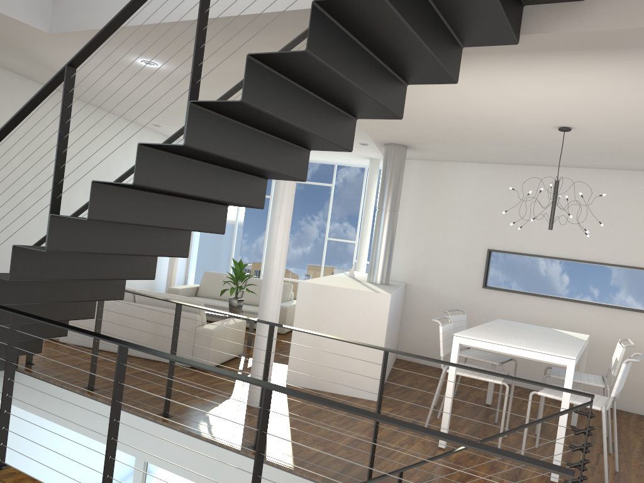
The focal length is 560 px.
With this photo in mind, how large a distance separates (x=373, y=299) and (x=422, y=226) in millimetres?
1963

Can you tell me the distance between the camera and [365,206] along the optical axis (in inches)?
307

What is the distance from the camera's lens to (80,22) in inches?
150

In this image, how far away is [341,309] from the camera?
4426 mm

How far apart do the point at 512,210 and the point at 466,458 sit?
3.00m

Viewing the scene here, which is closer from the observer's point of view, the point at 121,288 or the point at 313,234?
the point at 121,288

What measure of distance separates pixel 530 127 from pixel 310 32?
2.67 metres

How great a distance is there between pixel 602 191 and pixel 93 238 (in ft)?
15.0

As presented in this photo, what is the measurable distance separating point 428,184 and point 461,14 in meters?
3.92

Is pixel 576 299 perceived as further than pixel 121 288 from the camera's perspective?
Yes

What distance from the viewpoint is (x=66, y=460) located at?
684 cm

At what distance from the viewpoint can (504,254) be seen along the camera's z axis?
226 inches

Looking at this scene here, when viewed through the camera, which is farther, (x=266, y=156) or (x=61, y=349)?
(x=61, y=349)

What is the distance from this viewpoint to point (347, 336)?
174 inches

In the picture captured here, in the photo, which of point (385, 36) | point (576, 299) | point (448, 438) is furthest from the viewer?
point (576, 299)

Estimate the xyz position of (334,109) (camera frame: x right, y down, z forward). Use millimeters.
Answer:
(60, -678, 2584)

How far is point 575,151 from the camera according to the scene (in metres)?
4.63

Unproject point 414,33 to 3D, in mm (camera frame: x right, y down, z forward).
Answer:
(335, -811, 2027)

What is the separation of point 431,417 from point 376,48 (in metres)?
2.85

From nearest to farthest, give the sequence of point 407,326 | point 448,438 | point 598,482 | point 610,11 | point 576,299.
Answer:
point 448,438 < point 610,11 < point 598,482 < point 576,299 < point 407,326

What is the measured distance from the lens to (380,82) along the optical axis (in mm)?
2404

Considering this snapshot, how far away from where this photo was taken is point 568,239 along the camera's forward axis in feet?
17.7

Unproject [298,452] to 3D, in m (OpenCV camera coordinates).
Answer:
(-0.13, 1.10, 3.14)
